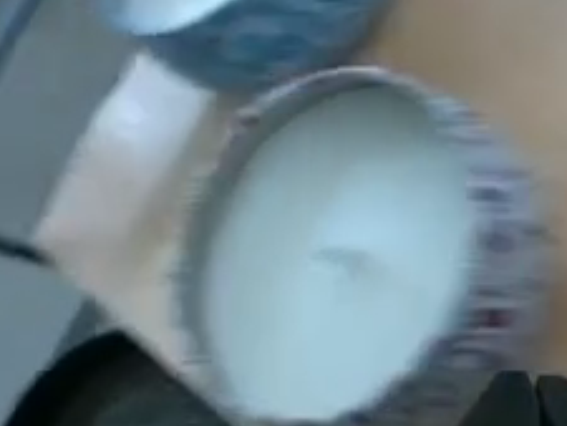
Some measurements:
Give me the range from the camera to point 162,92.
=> 22.3 cm
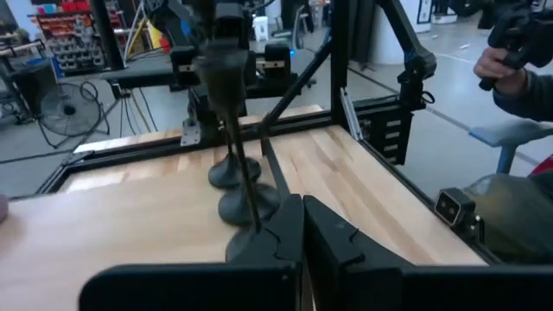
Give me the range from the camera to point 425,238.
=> 43.0 cm
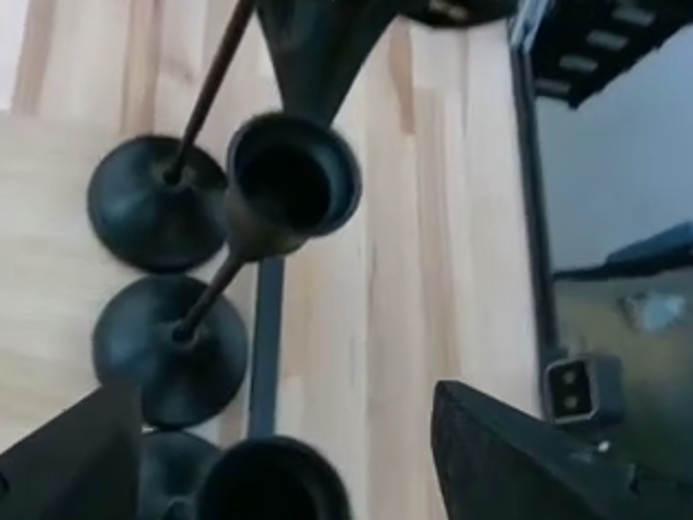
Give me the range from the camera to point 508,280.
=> 57.4 cm
